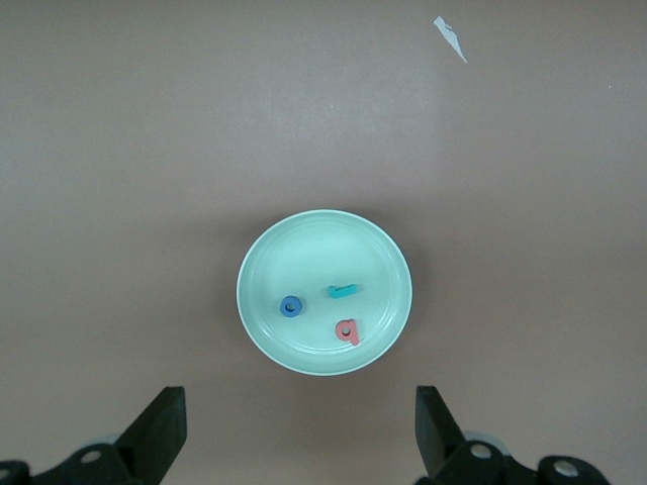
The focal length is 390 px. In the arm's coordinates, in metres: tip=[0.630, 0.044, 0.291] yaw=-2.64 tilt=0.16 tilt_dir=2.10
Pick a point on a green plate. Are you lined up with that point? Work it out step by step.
Green plate: pixel (313, 252)
Going straight down, the gripper lands at: (316, 239)
Offset right in the image ~ -0.003 m
Offset up in the image ~ -0.016 m
Image right, in the arm's axes = (cos(yaw), sin(yaw)) = (cos(-2.64), sin(-2.64)) = (-0.877, -0.481)
Image up, in the arm's axes = (-sin(yaw), cos(yaw)) = (0.481, -0.877)
Move = offset right * image right + offset up * image up = -0.003 * (-0.877, -0.481) + (-0.016) * (0.481, -0.877) = (-0.005, 0.015) m
New position = tip + move = (0.630, 0.044) + (-0.005, 0.015) = (0.625, 0.059) m
Distance to move = sqrt((-0.005)**2 + 0.015**2) = 0.016 m
Lined up (within 0.02 m)? 0.016 < 0.02, so yes
